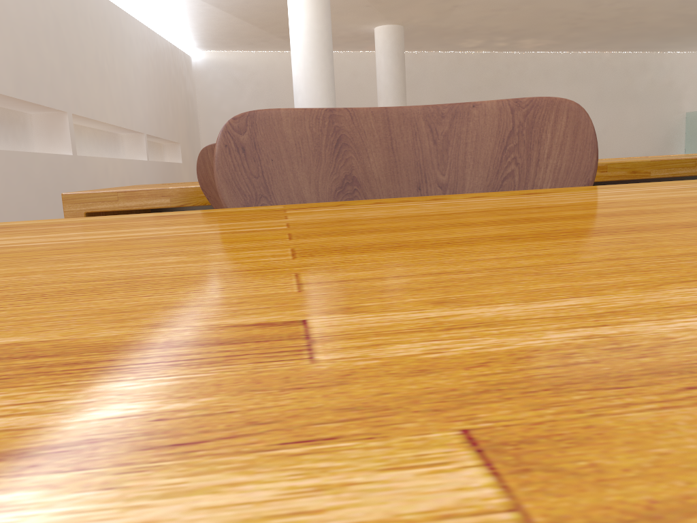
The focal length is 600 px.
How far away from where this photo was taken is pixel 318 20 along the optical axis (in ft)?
19.4

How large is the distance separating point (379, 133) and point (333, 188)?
73mm

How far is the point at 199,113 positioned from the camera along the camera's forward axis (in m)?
10.1

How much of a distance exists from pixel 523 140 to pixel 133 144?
5.81 metres

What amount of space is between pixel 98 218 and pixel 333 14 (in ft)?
27.1

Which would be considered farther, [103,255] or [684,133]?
[684,133]

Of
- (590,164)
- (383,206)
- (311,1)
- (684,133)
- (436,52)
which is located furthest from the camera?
(684,133)

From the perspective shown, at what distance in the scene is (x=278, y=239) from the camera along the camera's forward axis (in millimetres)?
229

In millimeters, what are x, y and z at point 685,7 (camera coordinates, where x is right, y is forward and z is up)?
(4519, 8104, 3404)

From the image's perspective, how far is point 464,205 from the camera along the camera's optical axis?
0.35 metres

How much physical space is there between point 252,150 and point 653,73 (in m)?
12.2

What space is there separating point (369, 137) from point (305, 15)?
18.9 feet

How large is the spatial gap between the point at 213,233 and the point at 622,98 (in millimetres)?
12156

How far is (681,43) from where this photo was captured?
33.5ft

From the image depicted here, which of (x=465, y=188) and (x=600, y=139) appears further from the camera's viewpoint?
(x=600, y=139)

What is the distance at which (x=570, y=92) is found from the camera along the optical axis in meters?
10.8

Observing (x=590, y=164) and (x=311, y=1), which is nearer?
(x=590, y=164)

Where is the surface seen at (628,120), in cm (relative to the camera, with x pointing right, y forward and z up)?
(511, 1101, 256)

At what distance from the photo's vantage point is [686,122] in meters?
11.1

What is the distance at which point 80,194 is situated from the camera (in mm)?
1413

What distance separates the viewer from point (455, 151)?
0.62 m

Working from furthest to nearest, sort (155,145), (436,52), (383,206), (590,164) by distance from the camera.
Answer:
(436,52)
(155,145)
(590,164)
(383,206)

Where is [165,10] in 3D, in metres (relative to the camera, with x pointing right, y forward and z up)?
(-2.26, 7.44, 3.09)
